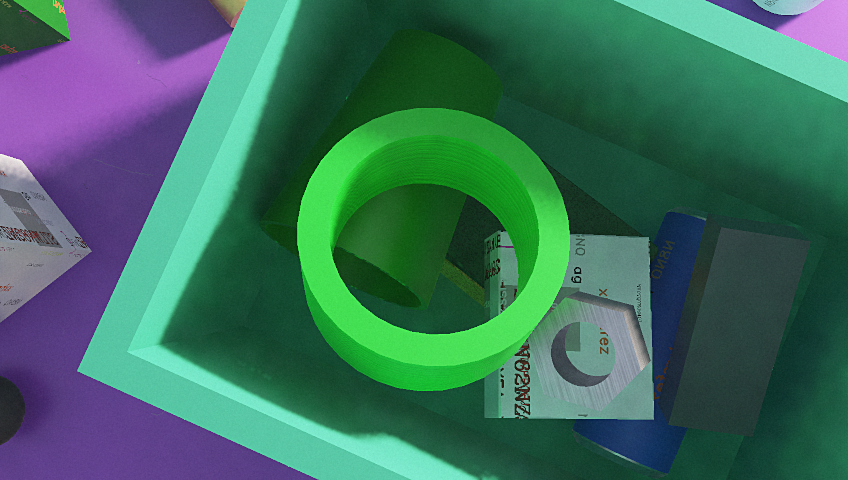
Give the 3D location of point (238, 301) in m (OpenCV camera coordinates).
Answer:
(-0.093, 0.031, 0.505)

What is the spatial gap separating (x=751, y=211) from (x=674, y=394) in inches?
5.32

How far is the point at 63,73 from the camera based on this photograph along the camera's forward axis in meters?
0.562

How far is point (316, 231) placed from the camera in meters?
0.359

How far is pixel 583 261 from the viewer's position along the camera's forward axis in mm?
453

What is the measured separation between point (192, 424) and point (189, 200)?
24.8 cm

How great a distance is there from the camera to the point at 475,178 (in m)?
0.402

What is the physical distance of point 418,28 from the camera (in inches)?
19.52

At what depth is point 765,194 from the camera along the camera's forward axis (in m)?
0.519

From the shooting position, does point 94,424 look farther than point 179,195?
Yes

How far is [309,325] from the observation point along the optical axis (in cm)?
55.3

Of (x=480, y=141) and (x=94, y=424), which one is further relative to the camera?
(x=94, y=424)

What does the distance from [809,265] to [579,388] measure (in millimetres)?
238

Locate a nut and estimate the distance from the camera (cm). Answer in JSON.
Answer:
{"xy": [558, 364], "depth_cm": 38.7}

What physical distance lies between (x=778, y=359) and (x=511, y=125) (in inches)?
7.64

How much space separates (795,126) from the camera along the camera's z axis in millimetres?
389

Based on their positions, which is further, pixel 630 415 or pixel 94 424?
pixel 94 424

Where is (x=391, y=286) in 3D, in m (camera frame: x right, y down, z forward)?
(-0.015, 0.022, 0.480)
